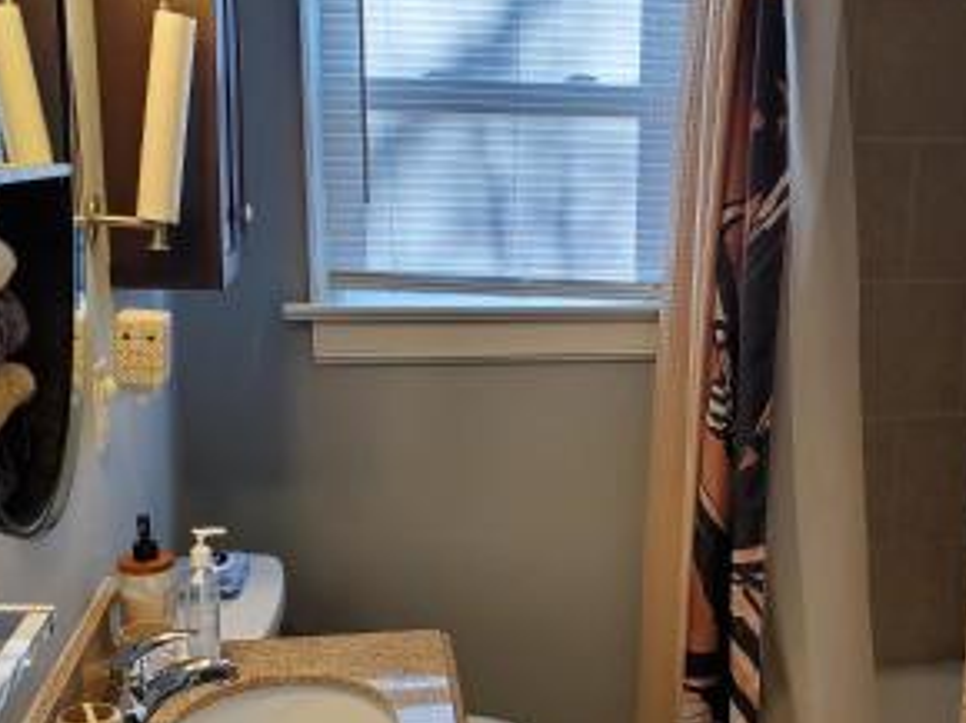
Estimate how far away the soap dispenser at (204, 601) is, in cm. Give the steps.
Edges: (205, 526), (200, 658)
Physical span ≈ 19.2 cm
Span in the image = √((205 − 200)² + (658 − 526)²) = 132 px
Focal length ≈ 1240 px
Depth = focal length × physical span ÷ span in the image = 1240 × 19.2 ÷ 132 = 180.4 cm
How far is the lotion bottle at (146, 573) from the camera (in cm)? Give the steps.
Edges: (144, 512), (149, 633)
Physical span ≈ 17.0 cm
Span in the image = √((149 − 144)² + (633 − 512)²) = 121 px
Depth = focal length × physical span ÷ span in the image = 1240 × 17.0 ÷ 121 = 174.2 cm
